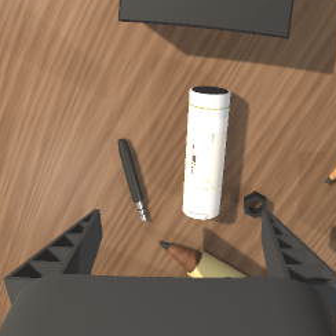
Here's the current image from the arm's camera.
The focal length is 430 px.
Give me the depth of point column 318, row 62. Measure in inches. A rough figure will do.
I'd estimate 8 inches.

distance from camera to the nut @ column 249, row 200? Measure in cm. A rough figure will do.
Looks like 24 centimeters.

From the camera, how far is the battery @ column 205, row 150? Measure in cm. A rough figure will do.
Somewhere near 22 centimeters.

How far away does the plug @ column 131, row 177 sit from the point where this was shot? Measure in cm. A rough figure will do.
Estimated at 24 centimeters.

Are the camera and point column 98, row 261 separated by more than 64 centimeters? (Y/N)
N

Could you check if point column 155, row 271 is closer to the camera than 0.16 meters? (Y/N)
N

